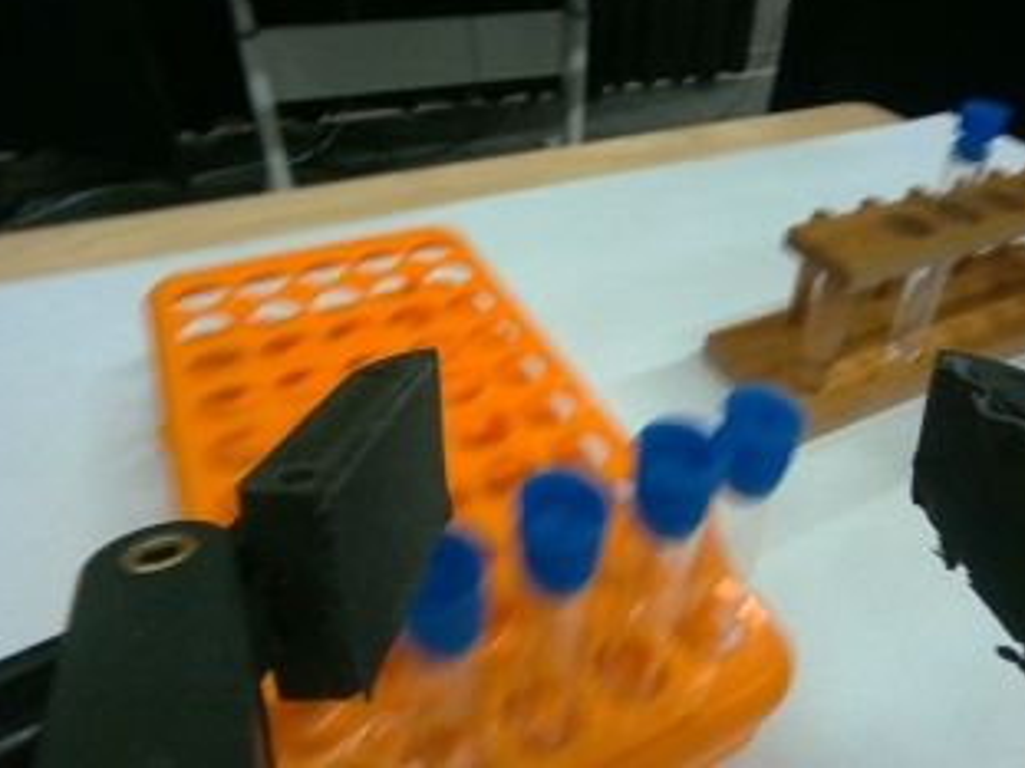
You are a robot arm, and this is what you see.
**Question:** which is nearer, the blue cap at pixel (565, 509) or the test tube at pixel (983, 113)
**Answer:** The blue cap.

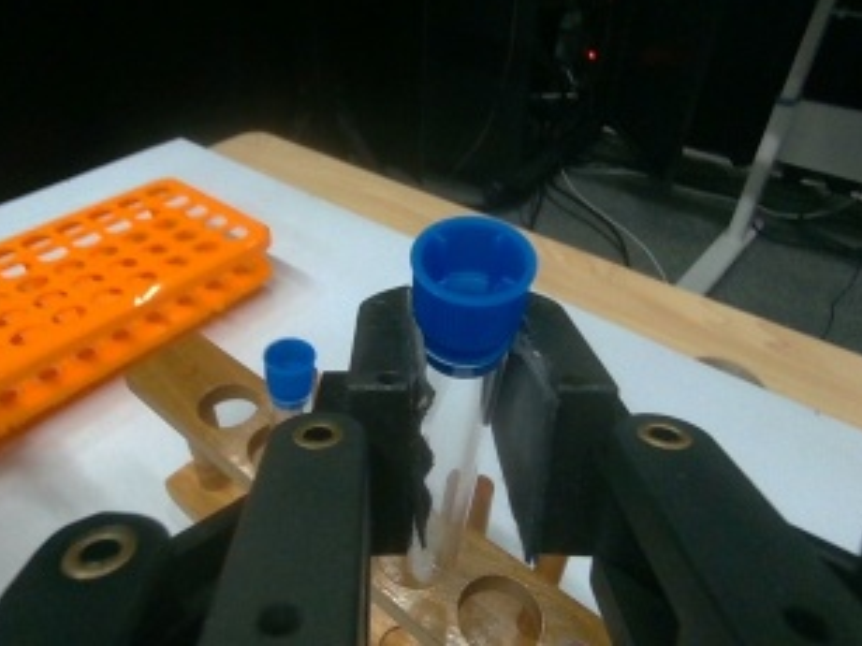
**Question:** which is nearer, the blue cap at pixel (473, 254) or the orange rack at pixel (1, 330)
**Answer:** The blue cap.

